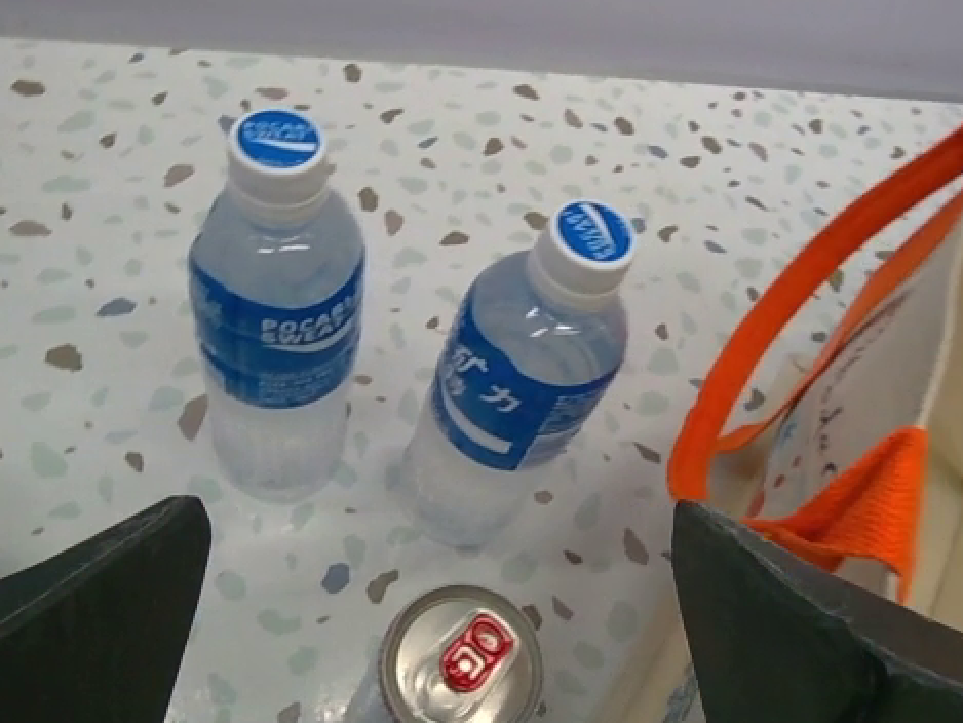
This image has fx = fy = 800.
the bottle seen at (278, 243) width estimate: 57 mm
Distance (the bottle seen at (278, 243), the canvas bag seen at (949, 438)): 402 mm
